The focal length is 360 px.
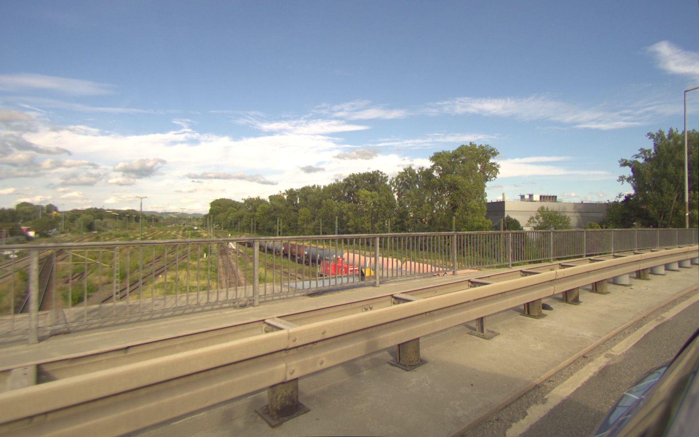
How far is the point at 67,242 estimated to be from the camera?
3.85 meters

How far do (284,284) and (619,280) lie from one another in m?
53.5

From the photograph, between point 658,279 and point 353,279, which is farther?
point 353,279

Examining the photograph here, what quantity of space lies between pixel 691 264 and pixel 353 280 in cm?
4558

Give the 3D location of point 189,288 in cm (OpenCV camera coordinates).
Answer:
(-2122, 970, 4923)

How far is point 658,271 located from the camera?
904cm

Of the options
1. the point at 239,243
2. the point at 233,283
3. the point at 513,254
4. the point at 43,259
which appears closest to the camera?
the point at 43,259

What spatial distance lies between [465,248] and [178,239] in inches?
252

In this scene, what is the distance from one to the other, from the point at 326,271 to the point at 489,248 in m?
52.2

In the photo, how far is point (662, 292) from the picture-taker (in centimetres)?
671

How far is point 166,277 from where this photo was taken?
56969mm

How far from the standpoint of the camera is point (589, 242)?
12934 mm

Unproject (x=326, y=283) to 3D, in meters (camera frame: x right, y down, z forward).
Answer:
(-2.93, 10.77, 58.14)

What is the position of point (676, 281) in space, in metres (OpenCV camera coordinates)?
(7.25, 1.42, 7.90)

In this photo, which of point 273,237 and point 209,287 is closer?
point 273,237

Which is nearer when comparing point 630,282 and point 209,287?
point 630,282

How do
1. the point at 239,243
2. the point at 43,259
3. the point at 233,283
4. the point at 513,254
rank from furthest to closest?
the point at 233,283 → the point at 513,254 → the point at 239,243 → the point at 43,259

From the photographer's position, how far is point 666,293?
6689mm

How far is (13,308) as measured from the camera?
40.9 m

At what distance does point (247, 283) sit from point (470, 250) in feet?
182

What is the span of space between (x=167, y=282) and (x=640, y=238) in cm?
5247

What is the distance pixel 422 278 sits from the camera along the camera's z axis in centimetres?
5020

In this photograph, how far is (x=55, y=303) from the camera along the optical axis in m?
44.1
